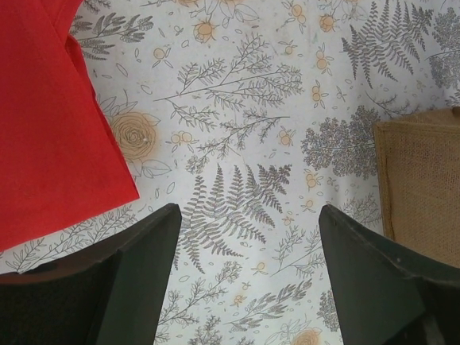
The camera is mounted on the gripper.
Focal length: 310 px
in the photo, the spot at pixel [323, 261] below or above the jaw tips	below
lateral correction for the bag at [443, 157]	right by 19.5 centimeters
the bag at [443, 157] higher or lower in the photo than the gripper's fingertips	higher
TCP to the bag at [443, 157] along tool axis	12.8 centimeters
